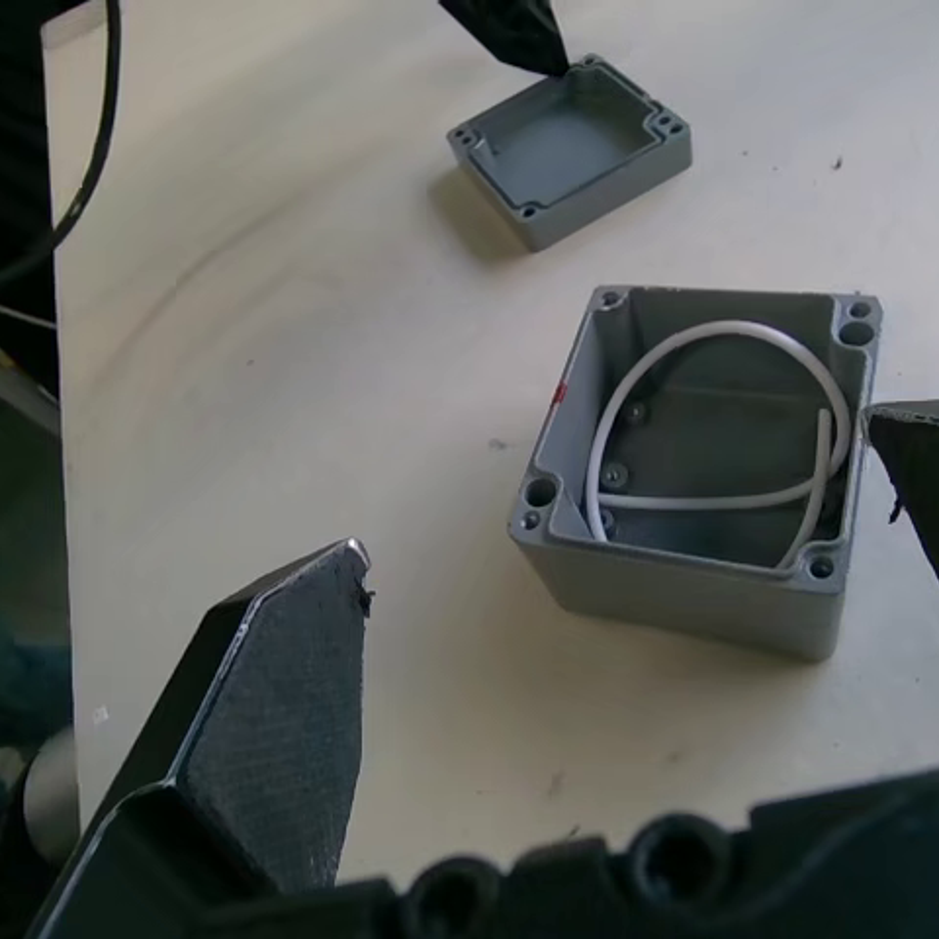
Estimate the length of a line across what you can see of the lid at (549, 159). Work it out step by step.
Actual size ≈ 7.2 cm
Endpoints: (483, 196), (656, 100)
Size in pixels = √((656 - 483)² + (196 - 100)²) = 198 px
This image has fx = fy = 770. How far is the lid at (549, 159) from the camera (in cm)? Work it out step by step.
Distance from the camera = focal length × actual size / size in pixels = 770 × 7.2 / 198 = 28.0 cm
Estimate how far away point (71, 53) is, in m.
0.464
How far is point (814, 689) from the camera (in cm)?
16.5
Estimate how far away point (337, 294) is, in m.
0.287
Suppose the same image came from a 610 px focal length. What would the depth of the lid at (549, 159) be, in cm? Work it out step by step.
Distance from the camera = focal length × actual size / size in pixels = 610 × 7.2 / 198 = 22.2 cm
